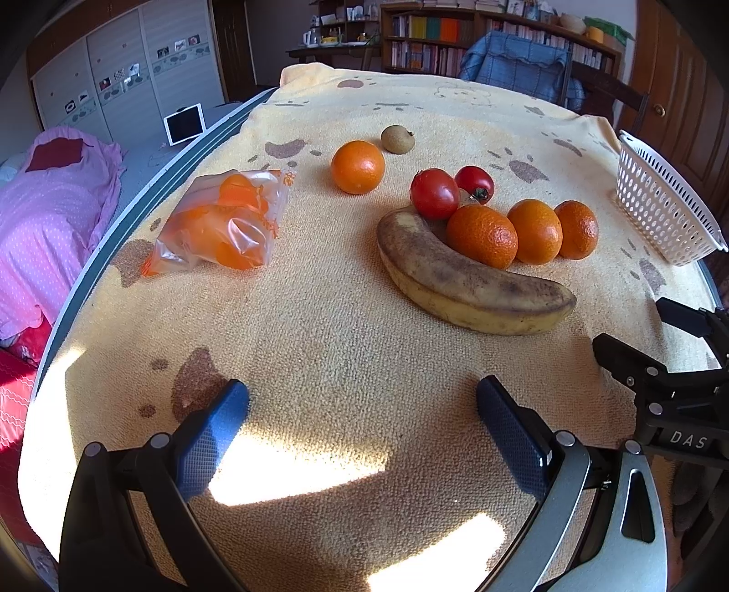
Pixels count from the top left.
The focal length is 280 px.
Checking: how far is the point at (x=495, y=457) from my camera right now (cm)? Its depth is about 9.0 centimetres.
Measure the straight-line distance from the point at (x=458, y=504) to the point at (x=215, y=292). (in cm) It's about 15.2 centimetres.
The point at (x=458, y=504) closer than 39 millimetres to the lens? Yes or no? No
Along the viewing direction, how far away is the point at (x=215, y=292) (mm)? Its depth is about 137 millimetres.
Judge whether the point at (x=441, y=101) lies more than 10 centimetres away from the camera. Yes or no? Yes
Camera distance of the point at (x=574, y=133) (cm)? I'd estimate 29.0 centimetres.
